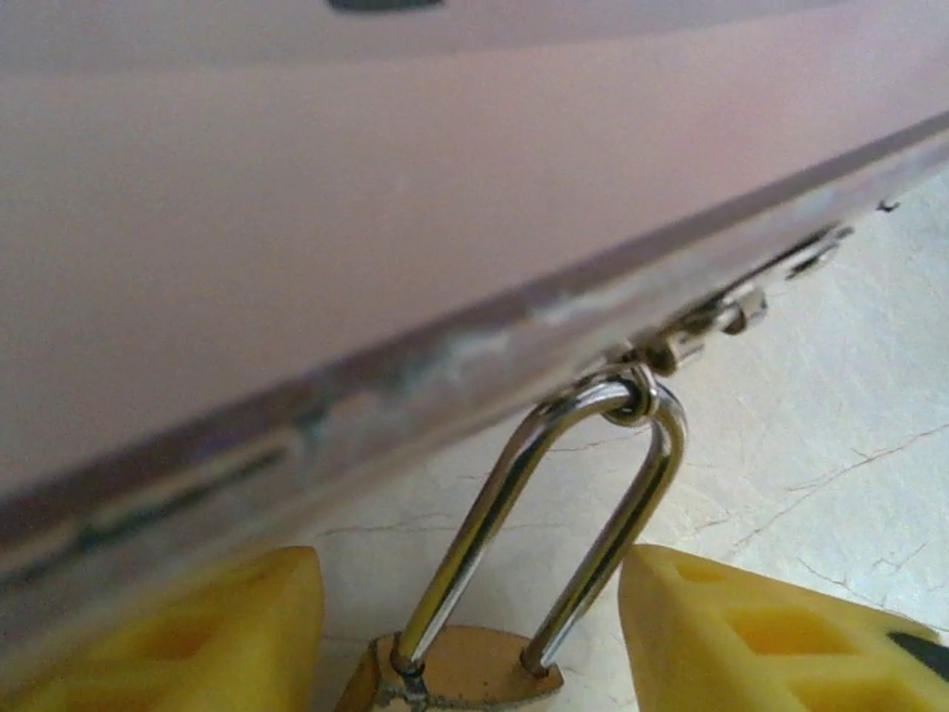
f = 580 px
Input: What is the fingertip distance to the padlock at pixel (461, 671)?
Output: Approximately 16mm
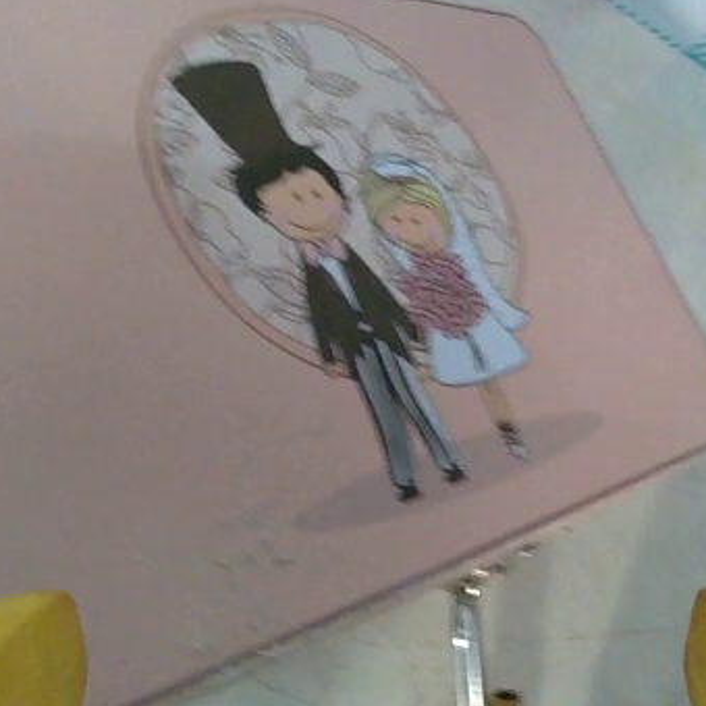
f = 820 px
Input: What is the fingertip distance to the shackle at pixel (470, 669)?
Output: Approximately 180mm
